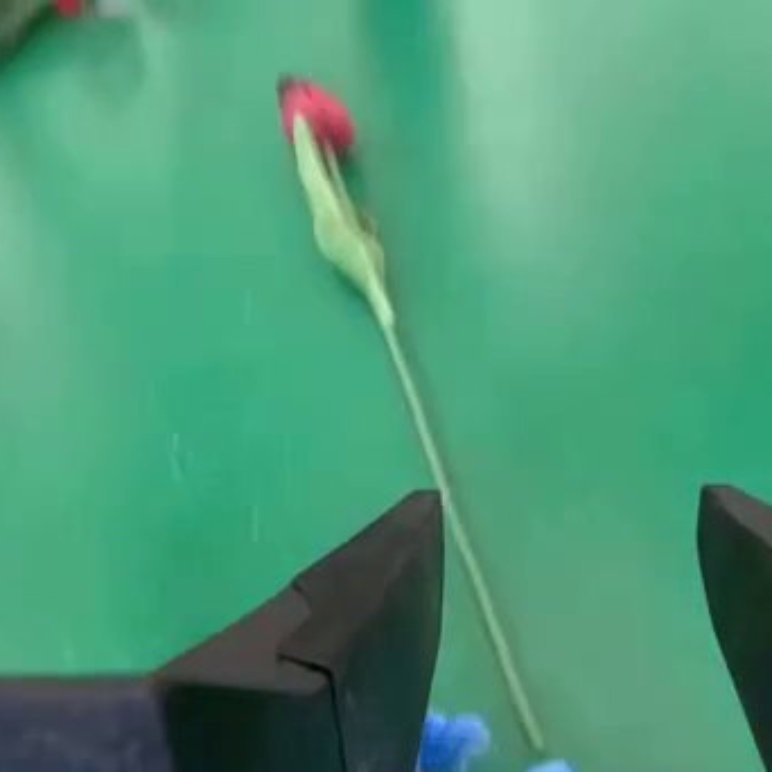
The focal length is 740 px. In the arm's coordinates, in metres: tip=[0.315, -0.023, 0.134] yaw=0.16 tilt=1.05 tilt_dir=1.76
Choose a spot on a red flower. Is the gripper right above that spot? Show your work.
Red flower: pixel (308, 102)
Where the gripper would land: (552, 759)
Offset right in the picture ~ -0.103 m
Offset up in the picture ~ 0.281 m
Picture right, in the arm's axes = (cos(yaw), sin(yaw)) = (cos(0.16), sin(0.16)) = (0.987, 0.159)
Picture up, in the arm's axes = (-sin(yaw), cos(yaw)) = (-0.159, 0.987)
Move = offset right * picture right + offset up * picture up = -0.103 * (0.987, 0.159) + 0.281 * (-0.159, 0.987) = (-0.146, 0.261) m
New position = tip + move = (0.315, -0.023) + (-0.146, 0.261) = (0.169, 0.238) m
Length of the move = sqrt((-0.146)**2 + 0.261**2) = 0.299 m
Lined up (within 0.02 m)? 0.299 >= 0.02, so no
